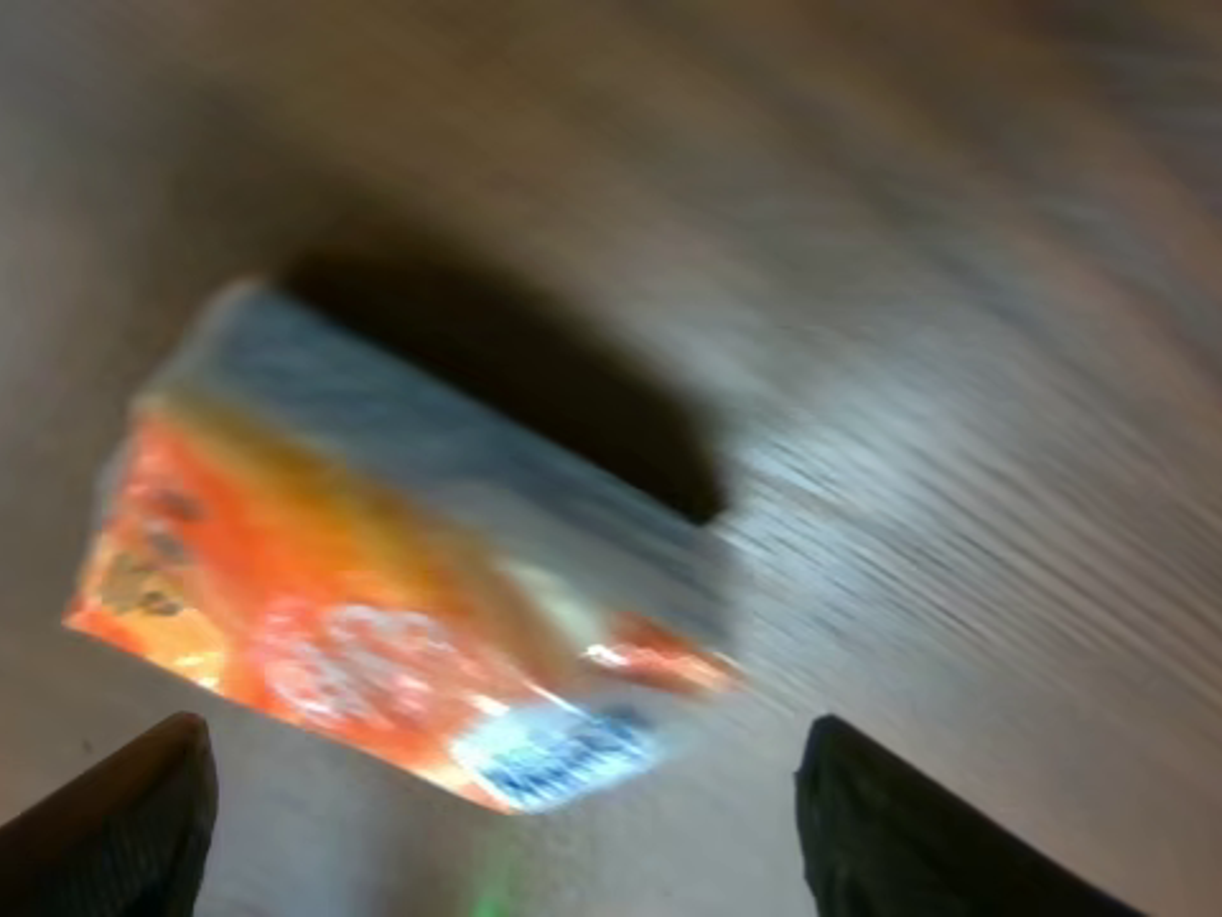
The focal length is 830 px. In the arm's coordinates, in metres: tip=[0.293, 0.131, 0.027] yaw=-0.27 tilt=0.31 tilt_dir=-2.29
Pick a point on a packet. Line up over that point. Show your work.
Packet: at (365, 561)
Spot straight below the gripper: (512, 681)
Offset right in the image: about -0.019 m
Offset up in the image: about 0.013 m
Image right, in the arm's axes = (cos(yaw), sin(yaw)) = (cos(-0.27), sin(-0.27)) = (0.964, -0.267)
Image up, in the arm's axes = (-sin(yaw), cos(yaw)) = (0.267, 0.964)
Move = offset right * image right + offset up * image up = -0.019 * (0.964, -0.267) + 0.013 * (0.267, 0.964) = (-0.015, 0.018) m
Target = tip + move = (0.293, 0.131) + (-0.015, 0.018) = (0.278, 0.149) m
Length of the move = sqrt((-0.015)^2 + 0.018^2) = 0.023 m
Lined up before moving (within 0.02 m)? 0.023 >= 0.02, so no
